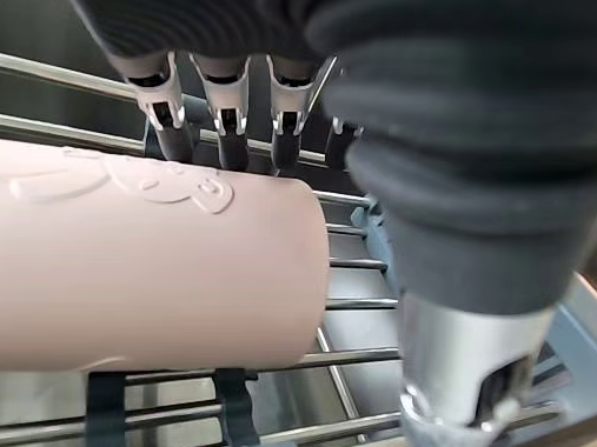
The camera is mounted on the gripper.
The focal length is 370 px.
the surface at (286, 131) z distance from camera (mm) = 155
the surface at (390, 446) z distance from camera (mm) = 104
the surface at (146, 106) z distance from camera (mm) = 135
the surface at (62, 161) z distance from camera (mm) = 110
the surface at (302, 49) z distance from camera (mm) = 77
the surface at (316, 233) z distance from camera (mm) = 132
